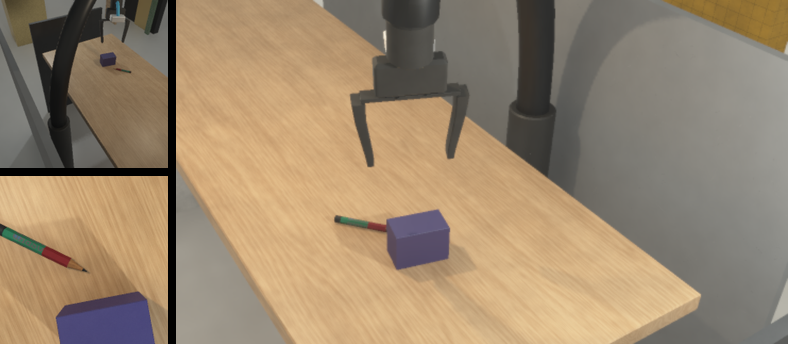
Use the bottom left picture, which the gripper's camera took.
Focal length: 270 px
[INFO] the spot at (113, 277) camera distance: 0.280 m
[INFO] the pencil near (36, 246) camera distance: 0.274 m
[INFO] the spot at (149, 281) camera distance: 0.277 m
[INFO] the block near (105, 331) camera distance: 0.225 m
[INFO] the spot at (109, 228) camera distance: 0.279 m
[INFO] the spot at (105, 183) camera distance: 0.279 m
